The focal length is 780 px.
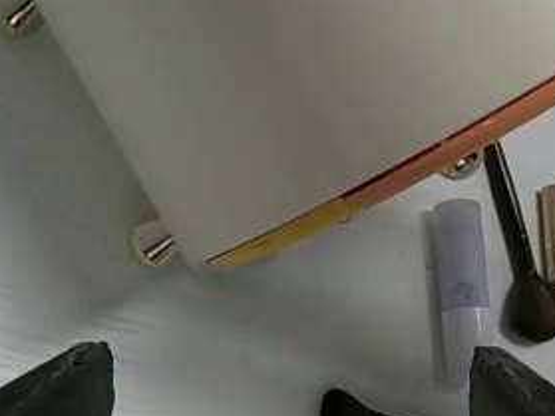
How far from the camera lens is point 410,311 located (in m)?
0.486

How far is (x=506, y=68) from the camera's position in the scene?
21.3 centimetres

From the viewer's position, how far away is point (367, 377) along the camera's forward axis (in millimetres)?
451

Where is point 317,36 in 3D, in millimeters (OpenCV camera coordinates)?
(12, -48, 226)

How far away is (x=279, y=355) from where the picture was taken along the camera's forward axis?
419mm

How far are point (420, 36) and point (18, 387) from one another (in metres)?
0.145

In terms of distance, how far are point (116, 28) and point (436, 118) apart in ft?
0.393

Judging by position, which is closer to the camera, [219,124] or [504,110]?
[504,110]

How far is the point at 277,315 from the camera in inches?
16.80

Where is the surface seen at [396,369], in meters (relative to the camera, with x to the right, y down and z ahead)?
(0.073, 0.098, 0.466)

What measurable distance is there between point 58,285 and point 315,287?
15.0cm

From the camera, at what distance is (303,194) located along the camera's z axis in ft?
0.796

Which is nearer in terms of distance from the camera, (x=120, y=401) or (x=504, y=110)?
(x=504, y=110)

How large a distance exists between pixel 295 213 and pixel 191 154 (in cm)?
4.9

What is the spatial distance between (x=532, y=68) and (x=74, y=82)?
0.816 ft

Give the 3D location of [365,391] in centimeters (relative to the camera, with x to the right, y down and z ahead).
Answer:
(5.1, 10.7, 44.8)

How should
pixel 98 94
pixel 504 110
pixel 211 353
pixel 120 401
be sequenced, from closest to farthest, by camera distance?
pixel 504 110
pixel 98 94
pixel 120 401
pixel 211 353

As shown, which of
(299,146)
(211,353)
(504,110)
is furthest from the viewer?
(211,353)

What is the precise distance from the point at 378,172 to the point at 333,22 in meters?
0.044

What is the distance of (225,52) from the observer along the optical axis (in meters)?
0.243

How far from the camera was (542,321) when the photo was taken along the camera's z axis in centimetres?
54.0

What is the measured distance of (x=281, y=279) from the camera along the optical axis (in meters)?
0.434

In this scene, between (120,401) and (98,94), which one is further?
(120,401)
